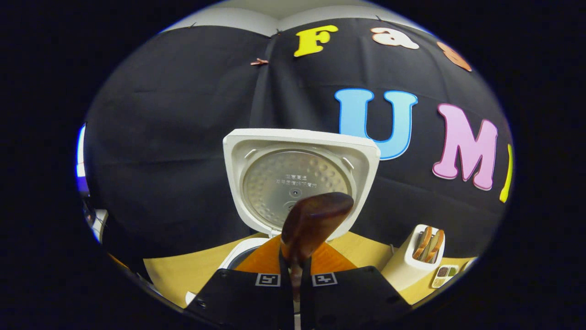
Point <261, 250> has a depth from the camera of 4 in.
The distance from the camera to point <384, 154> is 19 in.
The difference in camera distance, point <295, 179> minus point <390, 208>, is -9 in.
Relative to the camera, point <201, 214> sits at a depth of 30 in.
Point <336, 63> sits 19 in from the camera.
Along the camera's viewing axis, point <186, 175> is 27 in out.
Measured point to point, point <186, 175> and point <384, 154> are 39 in apart.
